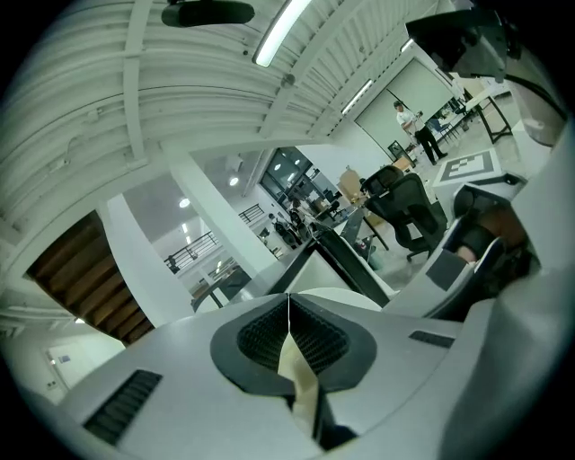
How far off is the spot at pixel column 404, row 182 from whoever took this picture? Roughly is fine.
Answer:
106 centimetres
